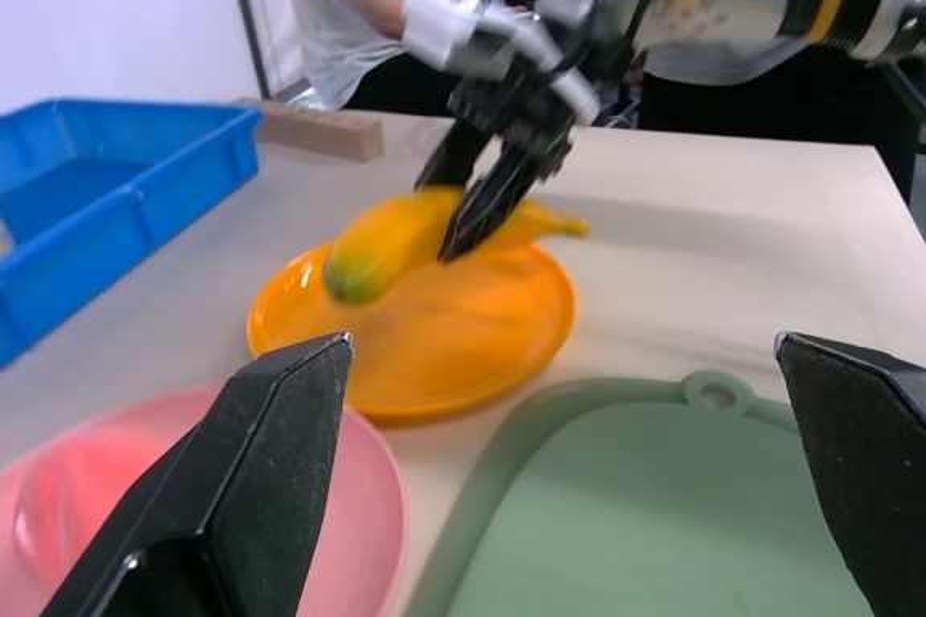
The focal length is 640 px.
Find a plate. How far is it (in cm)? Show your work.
Pixel: (470, 328)
Edge pixels: (248, 332), (566, 335)
Span in pixels = sqrt((566 - 248)^2 + (335 - 332)^2) = 318 px
True span ≈ 18.7 cm
Depth = focal length * true span / span in pixels = 640 * 18.7 / 318 = 37.6 cm
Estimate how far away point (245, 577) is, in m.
0.064
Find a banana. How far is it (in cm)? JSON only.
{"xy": [394, 240], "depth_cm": 31.9}
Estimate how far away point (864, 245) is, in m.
0.481
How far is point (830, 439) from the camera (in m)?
0.087
